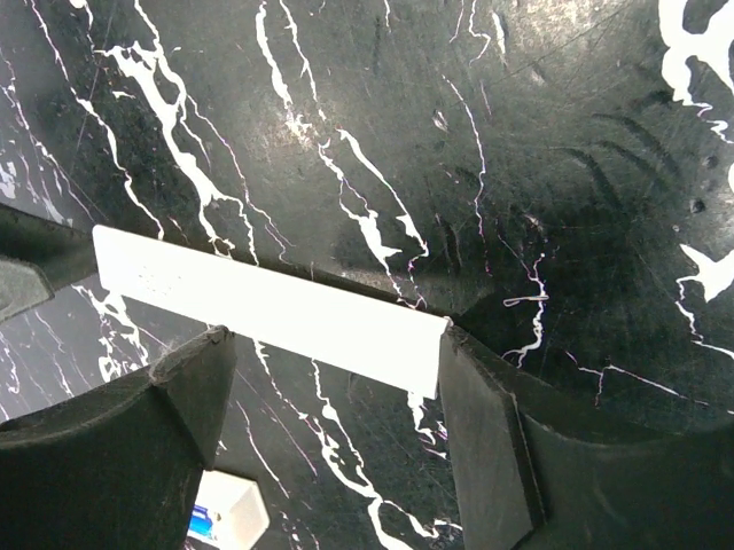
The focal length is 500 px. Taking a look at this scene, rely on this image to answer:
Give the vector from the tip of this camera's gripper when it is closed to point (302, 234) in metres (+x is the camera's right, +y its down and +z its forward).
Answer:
(-0.011, -0.033, 0.016)

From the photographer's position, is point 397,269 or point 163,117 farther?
point 163,117

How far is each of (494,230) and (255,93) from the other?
83 millimetres

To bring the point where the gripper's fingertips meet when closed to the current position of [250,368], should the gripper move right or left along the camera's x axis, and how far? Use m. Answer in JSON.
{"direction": "left", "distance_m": 0.038}

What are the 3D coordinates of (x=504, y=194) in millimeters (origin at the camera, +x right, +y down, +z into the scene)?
(35, -21, 128)

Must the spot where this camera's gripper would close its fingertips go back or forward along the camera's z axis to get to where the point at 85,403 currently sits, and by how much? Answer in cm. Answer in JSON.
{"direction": "back", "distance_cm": 6.4}

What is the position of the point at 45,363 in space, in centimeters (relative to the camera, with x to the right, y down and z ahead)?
(-20.3, 5.6, 30.7)

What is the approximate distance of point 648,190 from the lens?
11.2 cm

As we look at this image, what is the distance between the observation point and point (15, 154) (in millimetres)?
229

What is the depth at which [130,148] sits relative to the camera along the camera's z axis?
0.618 ft

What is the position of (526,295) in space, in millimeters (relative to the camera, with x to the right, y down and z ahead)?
(43, 5, 136)

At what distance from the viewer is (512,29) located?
0.11 meters

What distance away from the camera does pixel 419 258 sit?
0.15 metres

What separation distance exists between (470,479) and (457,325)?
0.05 meters

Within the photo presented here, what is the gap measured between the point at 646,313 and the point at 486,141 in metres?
0.06

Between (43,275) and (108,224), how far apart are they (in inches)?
2.15

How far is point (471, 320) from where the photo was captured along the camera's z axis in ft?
0.48

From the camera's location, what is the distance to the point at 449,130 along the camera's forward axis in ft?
0.42

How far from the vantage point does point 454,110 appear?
0.12m

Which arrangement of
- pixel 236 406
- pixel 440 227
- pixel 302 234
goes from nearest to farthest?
pixel 440 227 → pixel 302 234 → pixel 236 406

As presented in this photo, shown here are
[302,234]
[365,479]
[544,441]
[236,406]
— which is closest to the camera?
[544,441]

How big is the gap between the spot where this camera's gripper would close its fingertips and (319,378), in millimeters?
46

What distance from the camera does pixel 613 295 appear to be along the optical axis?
125 millimetres

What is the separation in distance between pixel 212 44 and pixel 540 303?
124 millimetres

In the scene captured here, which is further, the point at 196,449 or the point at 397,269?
the point at 397,269

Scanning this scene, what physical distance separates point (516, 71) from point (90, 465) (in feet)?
0.37

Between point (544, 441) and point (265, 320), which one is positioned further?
point (265, 320)
